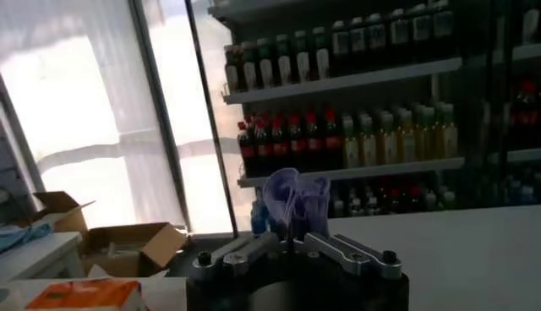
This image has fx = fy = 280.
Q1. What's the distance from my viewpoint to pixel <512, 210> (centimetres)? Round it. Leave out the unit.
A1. 55

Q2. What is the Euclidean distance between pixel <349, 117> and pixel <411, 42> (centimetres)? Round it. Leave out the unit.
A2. 35

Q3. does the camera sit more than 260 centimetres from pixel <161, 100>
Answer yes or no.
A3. No

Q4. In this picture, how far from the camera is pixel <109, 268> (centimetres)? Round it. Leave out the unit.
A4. 175

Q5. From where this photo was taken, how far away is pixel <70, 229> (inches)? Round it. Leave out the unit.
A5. 80

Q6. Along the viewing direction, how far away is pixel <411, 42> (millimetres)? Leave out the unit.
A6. 1022

